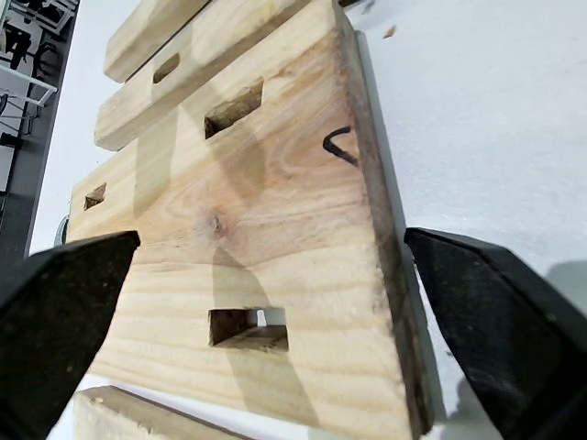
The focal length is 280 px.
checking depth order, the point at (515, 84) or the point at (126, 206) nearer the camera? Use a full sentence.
Weighing the point at (515, 84) against the point at (126, 206) for camera distance, the nearer is the point at (515, 84).
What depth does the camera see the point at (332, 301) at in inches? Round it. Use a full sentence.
The distance from the camera to the point at (332, 301) is 3 in.
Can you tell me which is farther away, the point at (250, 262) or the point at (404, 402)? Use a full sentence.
Of the point at (250, 262) and the point at (404, 402), the camera is farther from the point at (250, 262).
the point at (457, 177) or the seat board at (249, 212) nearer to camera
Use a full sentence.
Checking the point at (457, 177) against the seat board at (249, 212), the one with less depth is the point at (457, 177).
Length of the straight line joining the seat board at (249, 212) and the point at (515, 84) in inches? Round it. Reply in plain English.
Straight-line distance, the seat board at (249, 212) to the point at (515, 84): 4 in.
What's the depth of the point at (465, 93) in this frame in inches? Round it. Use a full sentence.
From where the picture was taken, the point at (465, 93) is about 4 in away.
